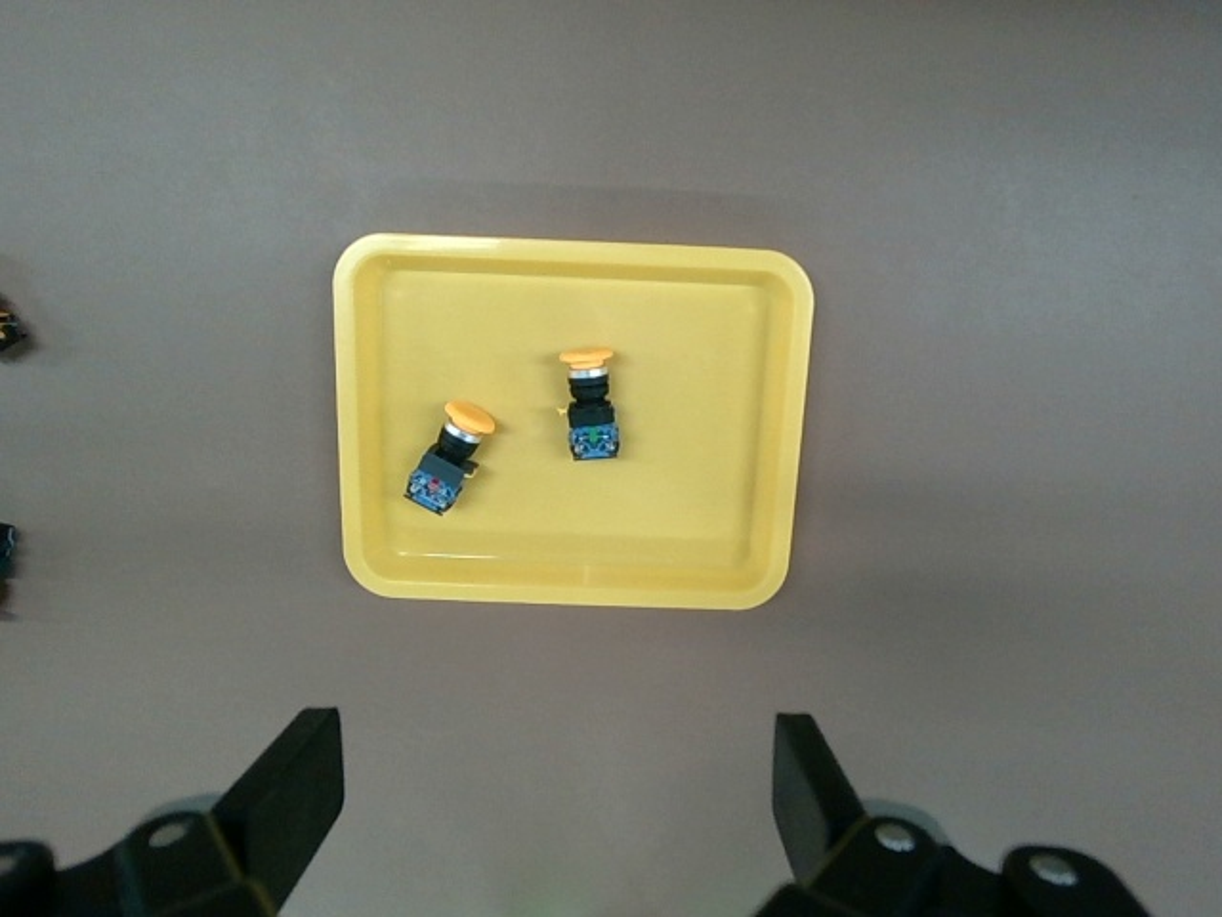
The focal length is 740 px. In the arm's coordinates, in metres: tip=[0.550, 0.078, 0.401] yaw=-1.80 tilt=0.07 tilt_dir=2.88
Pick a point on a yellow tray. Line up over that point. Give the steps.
Yellow tray: pixel (676, 524)
Going straight down, the gripper lands at: (596, 447)
Gap right in the image ~ 0.062 m
Gap up in the image ~ -0.066 m
Image right, in the arm's axes = (cos(yaw), sin(yaw)) = (cos(-1.80), sin(-1.80)) = (-0.227, -0.974)
Image up, in the arm's axes = (-sin(yaw), cos(yaw)) = (0.974, -0.227)
Move = gap right * image right + gap up * image up = 0.062 * (-0.227, -0.974) + (-0.066) * (0.974, -0.227) = (-0.078, -0.045) m
New position = tip + move = (0.550, 0.078) + (-0.078, -0.045) = (0.472, 0.033) m
Length of the move = sqrt((-0.078)**2 + (-0.045)**2) = 0.090 m
Lined up before moving (within 0.02 m)? 0.090 >= 0.02, so no
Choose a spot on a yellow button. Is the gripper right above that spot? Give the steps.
Yellow button: pixel (464, 415)
Going straight down, the gripper lands at: (596, 447)
Gap right in the image ~ -0.093 m
Gap up in the image ~ 0.025 m
Image right, in the arm's axes = (cos(yaw), sin(yaw)) = (cos(-1.80), sin(-1.80)) = (-0.227, -0.974)
Image up, in the arm's axes = (-sin(yaw), cos(yaw)) = (0.974, -0.227)
Move = gap right * image right + gap up * image up = -0.093 * (-0.227, -0.974) + 0.025 * (0.974, -0.227) = (0.045, 0.085) m
New position = tip + move = (0.550, 0.078) + (0.045, 0.085) = (0.595, 0.163) m
Length of the move = sqrt(0.045**2 + 0.085**2) = 0.096 m
Lined up (within 0.02 m)? 0.096 >= 0.02, so no
